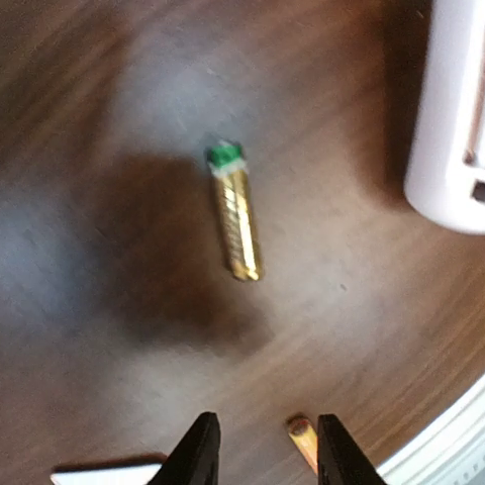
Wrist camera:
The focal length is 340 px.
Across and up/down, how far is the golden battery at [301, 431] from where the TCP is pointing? 15mm to the right and 40mm down
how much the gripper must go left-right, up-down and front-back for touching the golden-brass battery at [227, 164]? 12mm to the left, 70mm up and 35mm forward
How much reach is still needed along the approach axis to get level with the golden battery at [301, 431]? 27mm
